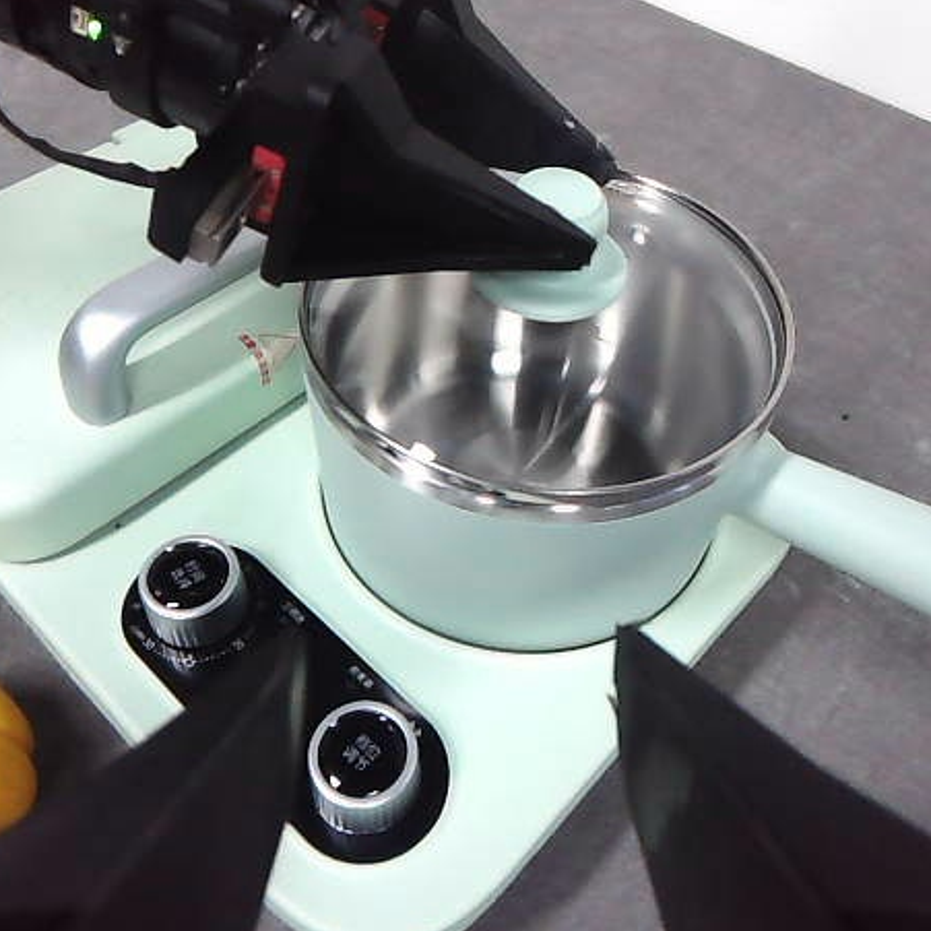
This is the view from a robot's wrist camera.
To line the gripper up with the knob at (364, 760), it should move 1.1 in to the left and 4.7 in down.
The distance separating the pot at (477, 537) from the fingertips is 6.0 in.
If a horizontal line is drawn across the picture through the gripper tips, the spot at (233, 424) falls above it.
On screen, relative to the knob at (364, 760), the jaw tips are higher.
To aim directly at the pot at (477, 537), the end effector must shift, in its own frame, down.
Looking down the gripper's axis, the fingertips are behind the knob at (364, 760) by 4.7 in.
